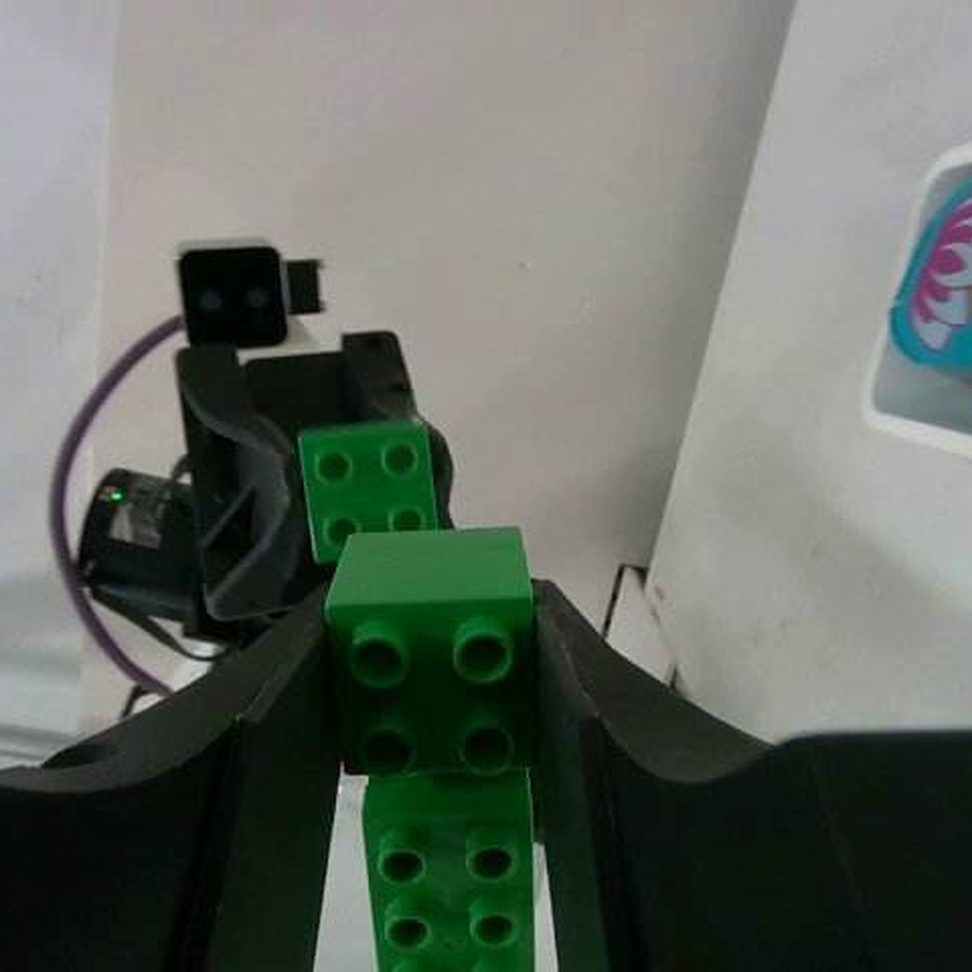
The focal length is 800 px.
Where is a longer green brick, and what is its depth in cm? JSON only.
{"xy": [426, 679], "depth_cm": 12.4}
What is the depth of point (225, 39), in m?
0.669
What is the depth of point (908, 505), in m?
0.368
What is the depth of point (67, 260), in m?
0.767
